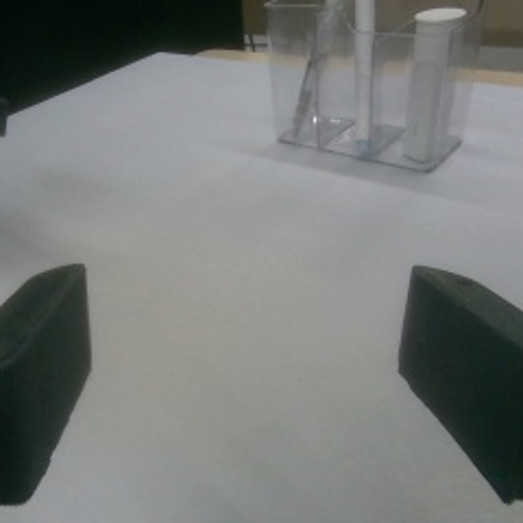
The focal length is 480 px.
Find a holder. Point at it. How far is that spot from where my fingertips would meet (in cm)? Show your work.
Where the fingertips would meet: pixel (239, 289), depth ≈ 11.2 cm
Holder: pixel (373, 59), depth ≈ 29.0 cm
Forward = object depth − fingertip depth = 29.0 − 11.2 = 17.8 cm
Right of the fingertips ≈ 9.7 cm
Down from the fingertips ≈ -13.1 cm
Distance = √(forward² + right² + down²) = √(17.8² + 9.7² + (-13.1)²) = 24.1 cm
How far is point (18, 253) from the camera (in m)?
0.315
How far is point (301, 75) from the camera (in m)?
0.334
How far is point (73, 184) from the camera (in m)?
0.385
